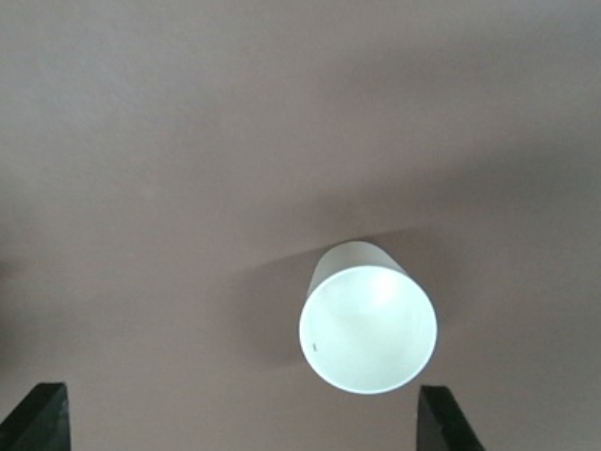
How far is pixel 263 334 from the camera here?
42.4 cm

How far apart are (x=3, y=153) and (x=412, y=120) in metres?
0.272

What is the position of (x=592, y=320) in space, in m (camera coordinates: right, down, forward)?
(0.205, 0.066, 0.427)

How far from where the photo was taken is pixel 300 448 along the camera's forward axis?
448 mm

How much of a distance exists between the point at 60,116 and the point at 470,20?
0.893ft

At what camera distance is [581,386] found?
0.440 m

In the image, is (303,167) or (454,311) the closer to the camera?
(303,167)

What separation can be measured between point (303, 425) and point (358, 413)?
4.1cm

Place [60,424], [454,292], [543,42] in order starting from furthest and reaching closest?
[454,292] > [543,42] > [60,424]

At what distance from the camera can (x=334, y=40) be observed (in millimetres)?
373

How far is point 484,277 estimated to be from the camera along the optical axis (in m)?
0.417

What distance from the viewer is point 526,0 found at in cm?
37.0

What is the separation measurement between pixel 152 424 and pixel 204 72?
258mm

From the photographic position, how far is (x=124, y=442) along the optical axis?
0.444 meters

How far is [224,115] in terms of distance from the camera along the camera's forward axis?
0.384 m

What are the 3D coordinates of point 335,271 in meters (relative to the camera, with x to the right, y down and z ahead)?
(0.020, 0.026, 0.339)

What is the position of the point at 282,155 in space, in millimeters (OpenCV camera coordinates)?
(-12, -47, 391)

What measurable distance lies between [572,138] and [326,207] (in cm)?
16.8

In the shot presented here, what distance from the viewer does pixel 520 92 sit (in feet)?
1.261

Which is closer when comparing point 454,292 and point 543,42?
point 543,42

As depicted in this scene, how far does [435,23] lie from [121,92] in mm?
206

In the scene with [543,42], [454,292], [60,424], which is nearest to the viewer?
[60,424]
